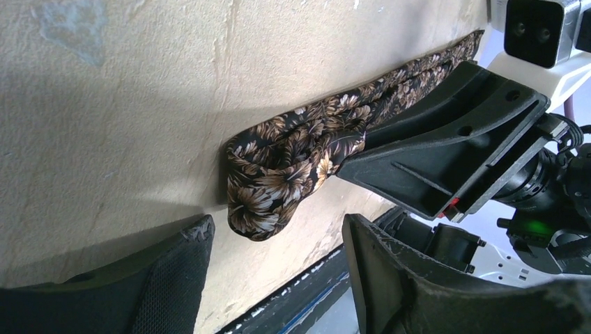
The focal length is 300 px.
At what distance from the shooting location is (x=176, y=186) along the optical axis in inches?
5.00

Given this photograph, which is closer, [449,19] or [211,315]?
[211,315]

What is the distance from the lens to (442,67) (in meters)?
0.37

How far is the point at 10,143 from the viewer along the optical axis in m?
0.08

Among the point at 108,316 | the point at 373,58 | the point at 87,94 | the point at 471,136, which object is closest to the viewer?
the point at 108,316

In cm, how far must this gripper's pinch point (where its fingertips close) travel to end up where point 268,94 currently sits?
6.3

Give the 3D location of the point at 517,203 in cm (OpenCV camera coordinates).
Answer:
(18.0, 2.8, 24.5)

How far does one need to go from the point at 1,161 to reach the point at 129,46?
46mm

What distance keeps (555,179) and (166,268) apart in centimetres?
27.2

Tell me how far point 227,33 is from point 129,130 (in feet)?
0.17

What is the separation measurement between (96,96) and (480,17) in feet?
1.88

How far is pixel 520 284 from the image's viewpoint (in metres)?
0.43

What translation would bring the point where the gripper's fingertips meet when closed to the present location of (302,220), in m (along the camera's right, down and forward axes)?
(0.010, 0.017, 0.099)

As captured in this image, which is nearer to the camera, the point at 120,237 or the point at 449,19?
the point at 120,237

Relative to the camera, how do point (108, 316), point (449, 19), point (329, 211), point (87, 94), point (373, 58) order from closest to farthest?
point (108, 316)
point (87, 94)
point (373, 58)
point (329, 211)
point (449, 19)

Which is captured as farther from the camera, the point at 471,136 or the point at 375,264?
the point at 471,136

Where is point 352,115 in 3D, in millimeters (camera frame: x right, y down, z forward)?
(37, -38, 213)

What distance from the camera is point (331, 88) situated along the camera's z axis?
0.20m

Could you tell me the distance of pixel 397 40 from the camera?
0.25m

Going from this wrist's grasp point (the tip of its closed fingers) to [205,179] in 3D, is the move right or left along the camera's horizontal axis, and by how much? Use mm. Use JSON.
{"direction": "left", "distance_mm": 36}

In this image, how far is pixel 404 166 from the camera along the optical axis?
0.19m

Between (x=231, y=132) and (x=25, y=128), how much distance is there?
74 millimetres

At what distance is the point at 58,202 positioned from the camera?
0.303ft

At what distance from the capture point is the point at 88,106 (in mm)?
88

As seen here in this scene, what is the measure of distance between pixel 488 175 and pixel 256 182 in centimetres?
15.7

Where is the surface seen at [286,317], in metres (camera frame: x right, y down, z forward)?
(-0.013, 0.150, 0.302)

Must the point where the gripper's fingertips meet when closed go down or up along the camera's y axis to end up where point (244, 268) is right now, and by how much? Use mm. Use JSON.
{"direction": "down", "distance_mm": 42}
